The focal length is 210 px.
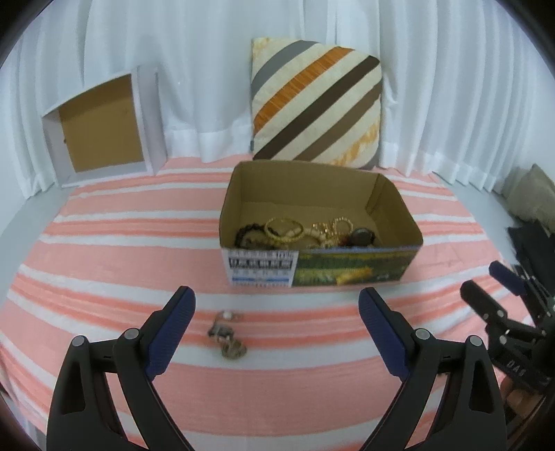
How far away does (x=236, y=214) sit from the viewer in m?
0.35

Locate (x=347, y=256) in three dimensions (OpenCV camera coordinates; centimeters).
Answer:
(8.6, 3.4, 24.5)

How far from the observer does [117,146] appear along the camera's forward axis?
19.95 inches

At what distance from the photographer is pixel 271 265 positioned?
0.822 ft

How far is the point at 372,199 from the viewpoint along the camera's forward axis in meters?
0.41

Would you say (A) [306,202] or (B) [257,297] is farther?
(A) [306,202]

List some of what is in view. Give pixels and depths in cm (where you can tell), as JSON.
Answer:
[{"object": "white-framed box lid", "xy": [101, 125]}, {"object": "dark watch", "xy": [361, 236], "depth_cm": 31.6}, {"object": "open cardboard box", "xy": [392, 212], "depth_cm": 34.4}, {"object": "striped cushion", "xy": [316, 104], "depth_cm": 47.7}]

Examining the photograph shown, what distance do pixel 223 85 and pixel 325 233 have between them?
44.8cm

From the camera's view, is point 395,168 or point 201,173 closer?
point 201,173

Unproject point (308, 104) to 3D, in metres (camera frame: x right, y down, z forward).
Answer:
(0.083, -0.318, 0.476)

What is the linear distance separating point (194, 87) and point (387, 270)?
0.61 m

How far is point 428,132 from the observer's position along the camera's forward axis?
1.748ft

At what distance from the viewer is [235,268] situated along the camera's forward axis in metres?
0.25

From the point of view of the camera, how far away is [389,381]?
7.18 inches

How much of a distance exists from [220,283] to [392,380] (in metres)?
0.27

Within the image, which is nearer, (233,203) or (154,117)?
(233,203)

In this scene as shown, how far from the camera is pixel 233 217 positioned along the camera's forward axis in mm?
326

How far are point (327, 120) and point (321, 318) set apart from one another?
1.559 ft
